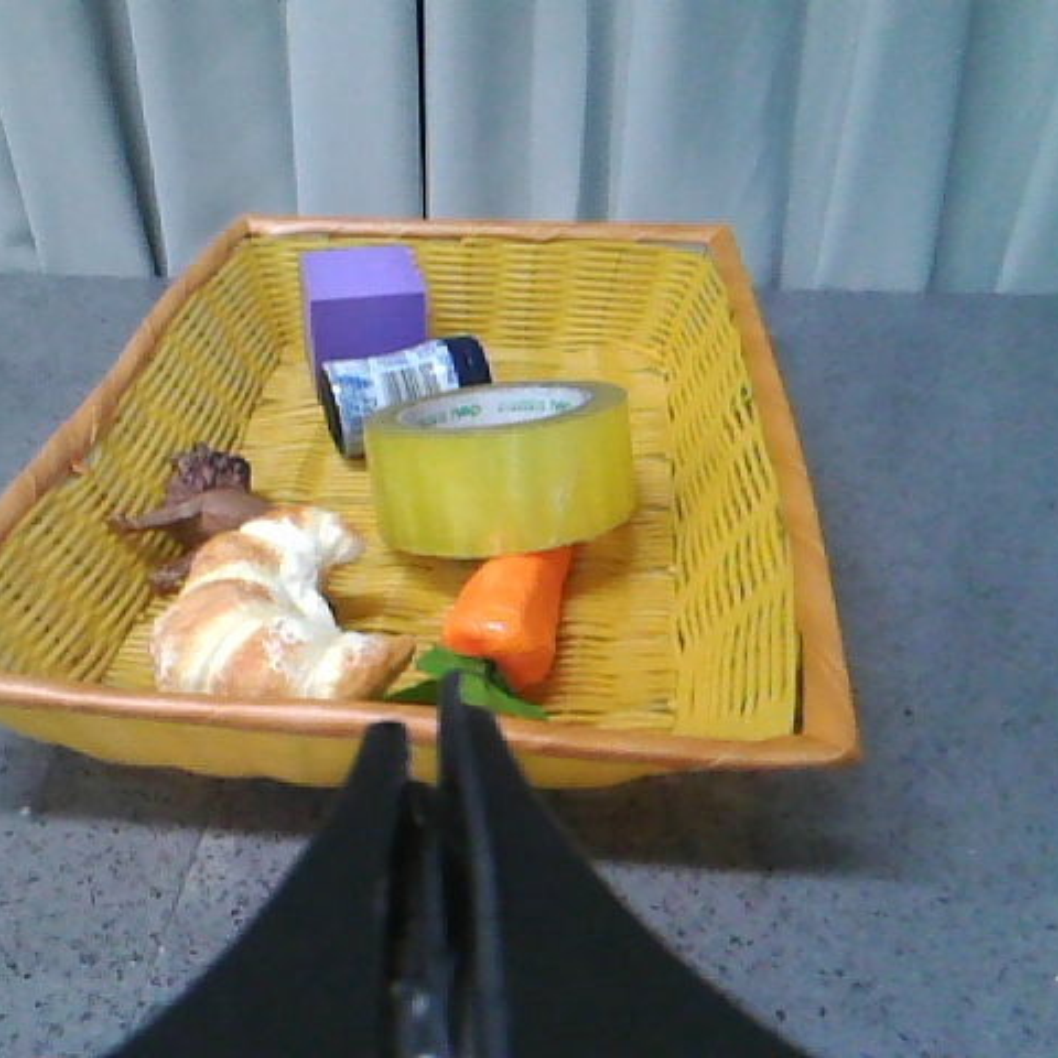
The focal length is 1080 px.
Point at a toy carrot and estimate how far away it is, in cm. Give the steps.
Pixel: (503, 616)
Edge pixels: (454, 602), (558, 620)
Size in pixels = √((558 - 454)² + (620 - 602)²) = 106 px
Actual size ≈ 3.8 cm
Distance = focal length × actual size / size in pixels = 1080 × 3.8 / 106 = 38.7 cm
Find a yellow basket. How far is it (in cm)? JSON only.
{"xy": [699, 660], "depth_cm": 38.8}
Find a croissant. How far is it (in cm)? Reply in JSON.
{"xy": [250, 629], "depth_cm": 35.2}
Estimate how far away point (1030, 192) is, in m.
0.680
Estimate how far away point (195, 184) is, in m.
0.742
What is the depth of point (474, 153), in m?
0.707
